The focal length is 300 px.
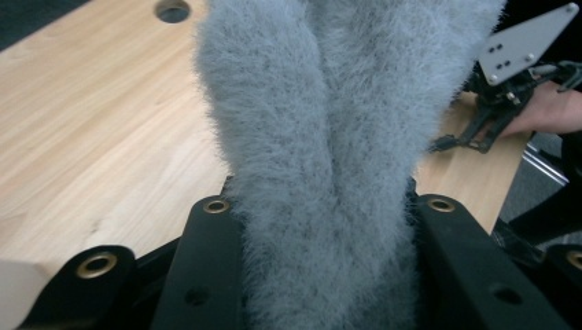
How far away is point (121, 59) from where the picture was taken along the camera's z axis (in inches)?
14.95

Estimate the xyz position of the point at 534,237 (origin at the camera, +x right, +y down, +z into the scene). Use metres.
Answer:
(0.451, 0.133, 0.547)

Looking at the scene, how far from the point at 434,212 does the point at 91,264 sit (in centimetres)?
7.9

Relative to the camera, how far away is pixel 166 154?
34.0 centimetres

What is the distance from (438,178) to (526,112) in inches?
4.73

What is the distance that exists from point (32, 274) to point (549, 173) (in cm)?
160.4

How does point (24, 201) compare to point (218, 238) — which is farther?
point (24, 201)

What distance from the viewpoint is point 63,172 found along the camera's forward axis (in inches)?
12.40

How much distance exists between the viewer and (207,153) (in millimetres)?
348

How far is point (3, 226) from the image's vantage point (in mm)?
287

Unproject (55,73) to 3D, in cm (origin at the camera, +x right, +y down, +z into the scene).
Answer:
(-28.6, -11.1, 35.8)

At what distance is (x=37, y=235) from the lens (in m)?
0.29

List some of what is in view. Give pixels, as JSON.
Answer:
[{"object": "mitten", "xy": [323, 103]}]

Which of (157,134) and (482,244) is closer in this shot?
(482,244)

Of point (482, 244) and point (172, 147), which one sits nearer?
point (482, 244)

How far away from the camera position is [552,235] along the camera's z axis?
1.726ft

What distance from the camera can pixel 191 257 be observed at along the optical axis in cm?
6.1

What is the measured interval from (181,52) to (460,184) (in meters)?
0.41
